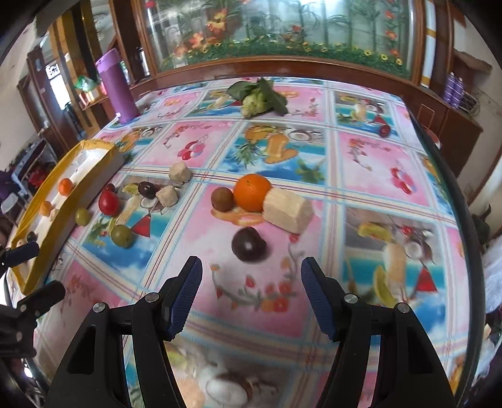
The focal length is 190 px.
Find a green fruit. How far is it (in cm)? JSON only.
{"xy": [122, 237], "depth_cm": 16.0}
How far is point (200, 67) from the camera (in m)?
0.98
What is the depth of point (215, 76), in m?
1.03
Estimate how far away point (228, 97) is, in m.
0.37
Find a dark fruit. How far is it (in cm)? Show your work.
Pixel: (248, 245)
Opposite edges: (237, 232), (259, 260)
Apparent size = sqrt((259 - 237)^2 + (260 - 232)^2) = 36 px
Actual size ≈ 2.7 cm
Depth = focal length * actual size / apparent size = 190 * 2.7 / 36 = 14.2 cm
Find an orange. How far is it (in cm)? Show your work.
Pixel: (251, 189)
Opposite edges: (244, 209), (257, 174)
Apparent size = sqrt((257 - 244)^2 + (209 - 174)^2) = 37 px
Actual size ≈ 3.3 cm
Depth = focal length * actual size / apparent size = 190 * 3.3 / 37 = 16.9 cm
